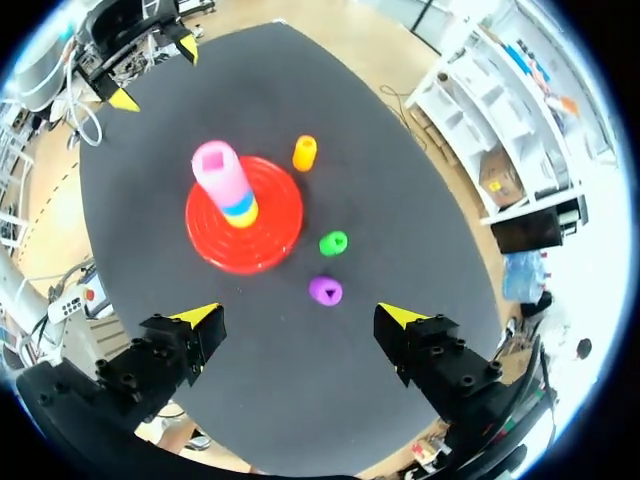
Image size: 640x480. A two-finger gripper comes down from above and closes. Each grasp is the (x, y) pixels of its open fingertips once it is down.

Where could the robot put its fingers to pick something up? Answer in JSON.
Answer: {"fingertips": [[288, 152], [319, 160]]}

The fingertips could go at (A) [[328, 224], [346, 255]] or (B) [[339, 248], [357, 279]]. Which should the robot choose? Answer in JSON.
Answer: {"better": "A", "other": "finger_hits_object"}

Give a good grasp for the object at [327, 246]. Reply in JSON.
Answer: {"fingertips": [[324, 228], [337, 260]]}

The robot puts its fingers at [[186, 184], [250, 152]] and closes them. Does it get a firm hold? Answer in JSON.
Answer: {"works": true}

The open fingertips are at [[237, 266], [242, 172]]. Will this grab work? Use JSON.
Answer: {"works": false, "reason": "finger_hits_object"}

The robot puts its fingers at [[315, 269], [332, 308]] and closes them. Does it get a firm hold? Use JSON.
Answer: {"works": true}

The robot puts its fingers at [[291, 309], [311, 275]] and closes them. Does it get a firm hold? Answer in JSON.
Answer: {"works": false, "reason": "slips"}

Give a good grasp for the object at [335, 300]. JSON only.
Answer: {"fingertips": [[314, 306], [332, 272]]}

